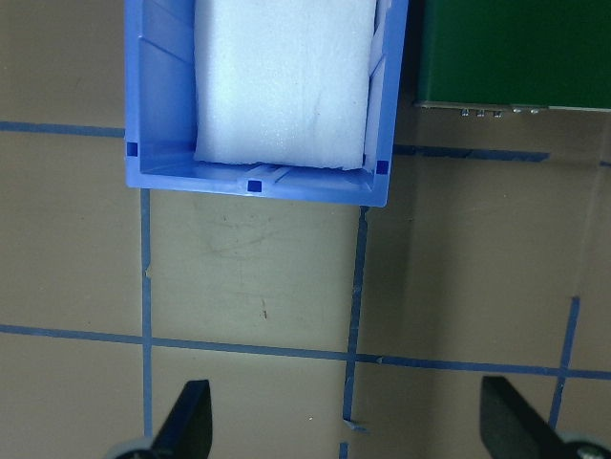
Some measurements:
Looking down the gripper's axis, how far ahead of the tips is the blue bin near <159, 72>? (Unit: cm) About 21.5 cm along the axis.
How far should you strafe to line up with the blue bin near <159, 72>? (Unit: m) Approximately 0.134 m left.
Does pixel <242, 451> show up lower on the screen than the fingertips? Yes.
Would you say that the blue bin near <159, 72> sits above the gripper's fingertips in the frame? Yes.
